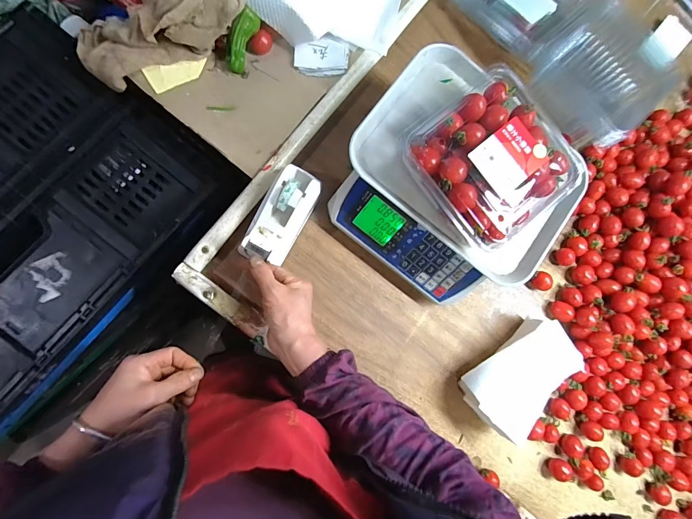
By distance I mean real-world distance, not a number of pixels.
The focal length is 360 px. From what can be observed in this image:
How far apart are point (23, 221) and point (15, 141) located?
122mm

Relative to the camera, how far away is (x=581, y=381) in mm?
554

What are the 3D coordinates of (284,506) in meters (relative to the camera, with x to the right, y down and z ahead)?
(-0.038, 0.154, 0.221)

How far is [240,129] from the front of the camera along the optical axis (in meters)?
0.510

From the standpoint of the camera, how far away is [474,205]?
0.391m

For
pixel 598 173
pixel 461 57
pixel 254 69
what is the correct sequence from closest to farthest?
pixel 461 57 < pixel 254 69 < pixel 598 173

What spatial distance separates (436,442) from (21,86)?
75.7cm

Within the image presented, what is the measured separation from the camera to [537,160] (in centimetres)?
39.5

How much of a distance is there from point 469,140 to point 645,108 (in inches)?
16.08

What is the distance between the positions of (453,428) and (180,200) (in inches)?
21.58

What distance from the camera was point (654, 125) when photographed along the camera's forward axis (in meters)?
0.621

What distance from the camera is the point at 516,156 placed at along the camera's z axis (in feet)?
1.284

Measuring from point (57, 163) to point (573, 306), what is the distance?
32.37 inches

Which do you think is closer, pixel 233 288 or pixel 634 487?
pixel 233 288

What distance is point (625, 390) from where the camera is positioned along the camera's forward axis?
0.566 meters

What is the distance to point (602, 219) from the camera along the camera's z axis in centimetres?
57.6

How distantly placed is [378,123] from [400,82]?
60 millimetres

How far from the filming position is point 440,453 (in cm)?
33.4

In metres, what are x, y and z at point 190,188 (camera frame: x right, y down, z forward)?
(-0.244, -0.111, 0.558)

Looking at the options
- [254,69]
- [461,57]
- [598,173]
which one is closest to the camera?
[461,57]

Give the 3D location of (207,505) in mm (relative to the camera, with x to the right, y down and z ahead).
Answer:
(-81, 145, 209)

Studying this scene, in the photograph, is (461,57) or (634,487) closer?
(461,57)

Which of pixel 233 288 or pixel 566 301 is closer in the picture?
pixel 233 288
